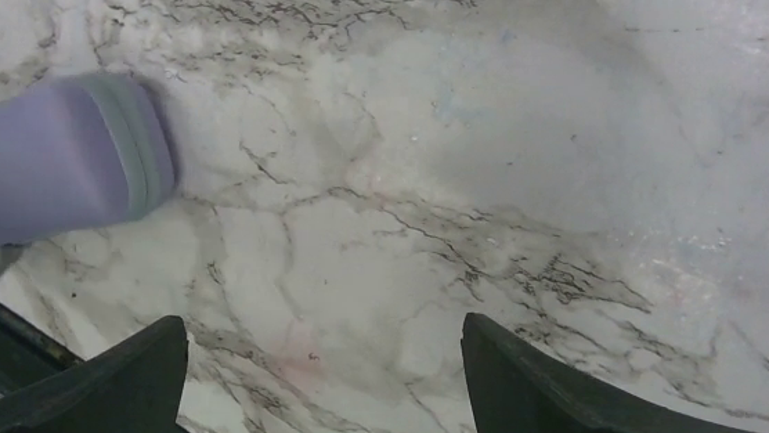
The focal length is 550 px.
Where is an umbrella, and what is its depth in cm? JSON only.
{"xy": [38, 177], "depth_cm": 23.9}
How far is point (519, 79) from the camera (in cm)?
19.3
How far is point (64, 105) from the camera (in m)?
0.226
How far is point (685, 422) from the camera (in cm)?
7.4
